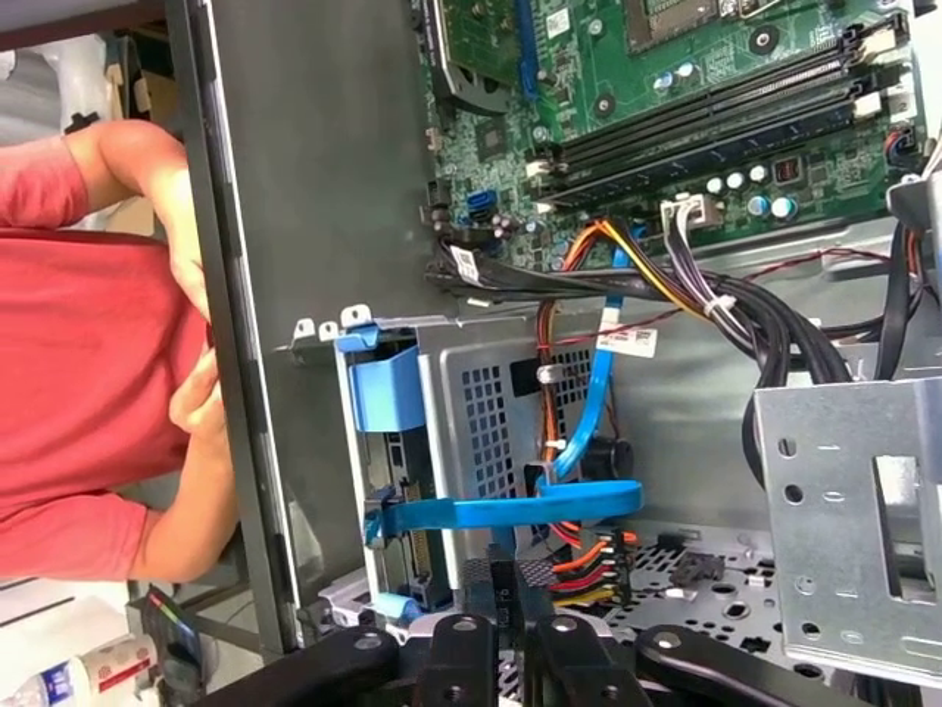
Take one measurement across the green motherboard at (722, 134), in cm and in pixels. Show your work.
True span ~ 25.0 cm
Edge pixels: (430, 134), (923, 134)
Span in the image = 923 - 430 = 493 px
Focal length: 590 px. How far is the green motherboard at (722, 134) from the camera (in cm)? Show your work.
Depth = focal length * true span / span in the image = 590 * 25.0 / 493 = 29.9 cm
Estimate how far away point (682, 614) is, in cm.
23.6
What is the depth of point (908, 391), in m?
0.109
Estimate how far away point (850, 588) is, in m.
0.119
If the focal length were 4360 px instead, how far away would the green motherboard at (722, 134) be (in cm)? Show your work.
Depth = focal length * true span / span in the image = 4360 * 25.0 / 493 = 221.1 cm
